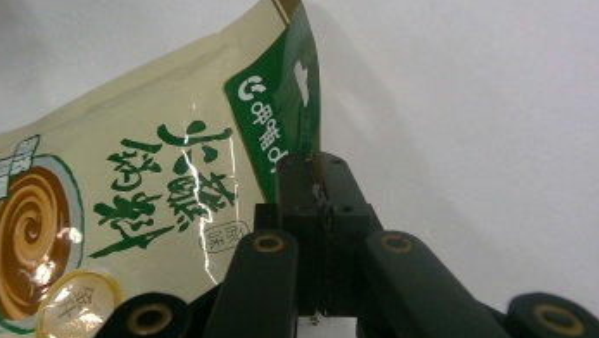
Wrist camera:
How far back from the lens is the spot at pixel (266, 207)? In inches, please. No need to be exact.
4 in.

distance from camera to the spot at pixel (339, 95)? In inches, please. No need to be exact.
6 in.

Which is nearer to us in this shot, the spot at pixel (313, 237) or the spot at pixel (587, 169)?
The spot at pixel (313, 237).

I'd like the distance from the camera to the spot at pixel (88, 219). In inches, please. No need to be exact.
5 in.

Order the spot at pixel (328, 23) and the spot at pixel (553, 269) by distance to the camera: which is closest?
The spot at pixel (553, 269).

